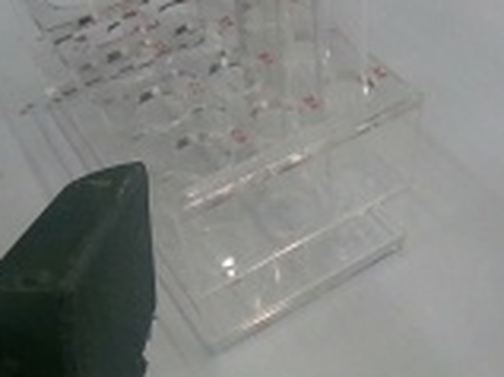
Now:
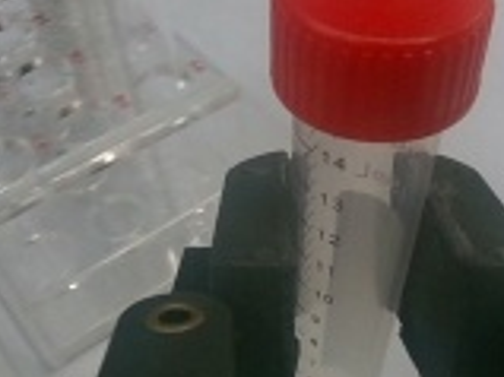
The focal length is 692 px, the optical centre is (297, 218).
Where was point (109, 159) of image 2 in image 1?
[296, 160]
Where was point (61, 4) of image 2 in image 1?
[246, 9]
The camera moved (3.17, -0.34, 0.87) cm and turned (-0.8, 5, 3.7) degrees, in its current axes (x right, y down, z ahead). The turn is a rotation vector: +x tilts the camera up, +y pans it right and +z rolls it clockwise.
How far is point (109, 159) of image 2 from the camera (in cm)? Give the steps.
Match in image 1: (296, 160)
Lens distortion: small
With the camera's turn undone = (296, 160) rotated by (0.8, -5, -3.7) degrees = (231, 152)
Shift in x = 231 - 109 = 122 px
Pixels from centre = 231 - 297 = -66 px
Depth = (focal length * move right - pixels from centre * move ahead) / shift = (692 * 3.17 - (-66) * 0.87) / 122 = (2193.64 - (-57.42)) / 122 = 2251.06 / 122 = 18.5 cm
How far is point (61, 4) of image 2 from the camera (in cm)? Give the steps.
Match in image 1: (246, 9)
Lens distortion: small
With the camera's turn undone = (246, 9) rotated by (0.8, -5, -3.7) degrees = (170, 2)
Shift in x = 170 - 61 = 109 px
Pixels from centre = 170 - 297 = -127 px
Depth = (focal length * move right - pixels from centre * move ahead) / shift = (692 * 3.17 - (-127) * 0.87) / 109 = (2193.64 - (-110.49)) / 109 = 2304.13 / 109 = 21.1 cm
